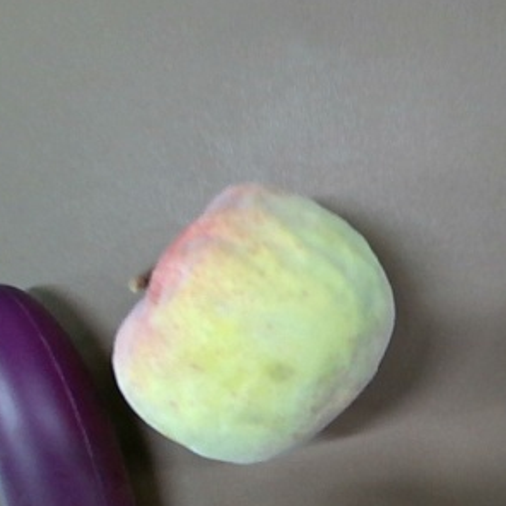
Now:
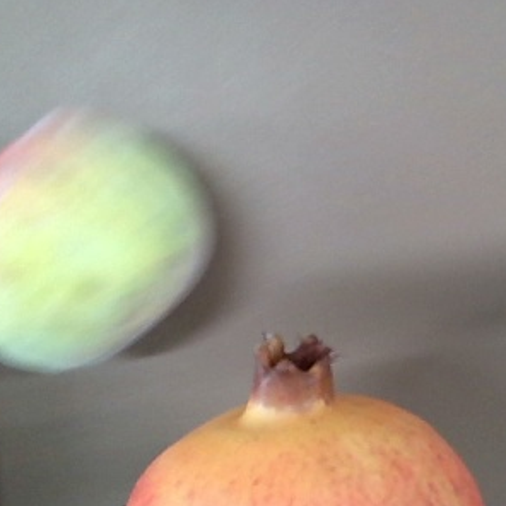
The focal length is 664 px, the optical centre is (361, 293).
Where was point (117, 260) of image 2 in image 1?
[306, 341]
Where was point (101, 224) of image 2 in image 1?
[288, 302]
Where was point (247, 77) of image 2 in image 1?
[421, 130]
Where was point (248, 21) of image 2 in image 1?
[419, 71]
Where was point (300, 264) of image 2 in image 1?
[493, 329]
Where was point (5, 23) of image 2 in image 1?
[176, 106]
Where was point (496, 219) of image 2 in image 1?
out of view
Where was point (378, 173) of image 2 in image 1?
out of view
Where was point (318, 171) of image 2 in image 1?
out of view
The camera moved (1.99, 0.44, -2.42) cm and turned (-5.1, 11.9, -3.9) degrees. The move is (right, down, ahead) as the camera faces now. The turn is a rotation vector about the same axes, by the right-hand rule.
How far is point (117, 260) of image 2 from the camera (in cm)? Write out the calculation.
Match in image 1: (306, 341)
Lens distortion: small
Corrected for the turn = (306, 341) rotated by (5.1, -11.9, 3.9) degrees = (162, 274)
Disparity in x = 162 - 117 = 45 px
Pixels from centre = 162 - 361 = -199 px
Depth = (focal length * move right - pixels from centre * move ahead) / disparity = (664 * 1.99 - (-199) * (-2.42)) / 45 = (1321.36 - 481.58) / 45 = 839.78 / 45 = 18.7 cm
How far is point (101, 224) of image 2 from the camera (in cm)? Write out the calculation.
Match in image 1: (288, 302)
Lens distortion: small
Corrected for the turn = (288, 302) rotated by (5.1, -11.9, 3.9) degrees = (144, 232)
Disparity in x = 144 - 101 = 43 px
Pixels from centre = 144 - 361 = -217 px
Depth = (focal length * move right - pixels from centre * move ahead) / disparity = (664 * 1.99 - (-217) * (-2.42)) / 43 = (1321.36 - 525.14) / 43 = 796.22 / 43 = 18.5 cm
